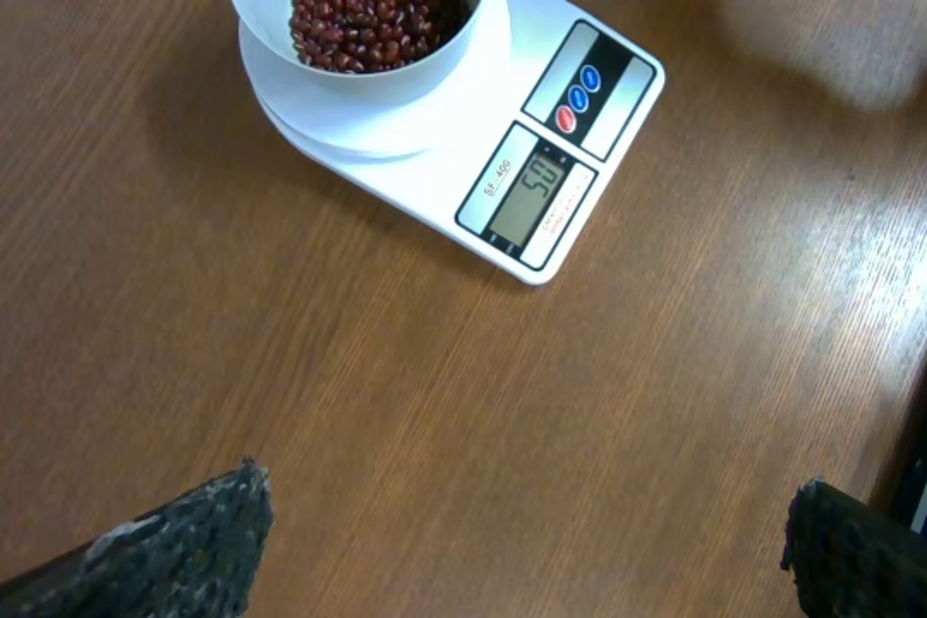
[request] Measured only along the gripper's pointing direction, how far away from the fingertips is the scale near (x=493, y=155)? I need it in inches. Roughly is fine. Reply in plain English.
[reply] The scale near (x=493, y=155) is 9 inches ahead.
[request] Give me the depth of the bowl near (x=402, y=84). I need it in inches. Roughly is fine. Reply in plain English.
[reply] Approximately 10 inches.
[request] What's the fingertip-to-target distance if the target is the display near (x=531, y=194)? I need it in inches. Roughly is fine. Reply in plain English.
[reply] Around 9 inches, I'd say.
[request] L/R offset to the scale near (x=493, y=155) from the tips? I need it in inches. Roughly is fine. Reply in plain English.
[reply] About 1 inch to the left.
[request] Along the hand's up/down axis, how far is the bowl near (x=402, y=84) from the gripper's pointing line? I need it in inches. Roughly is fine. Reply in plain English.
[reply] Target offset 2 inches up.
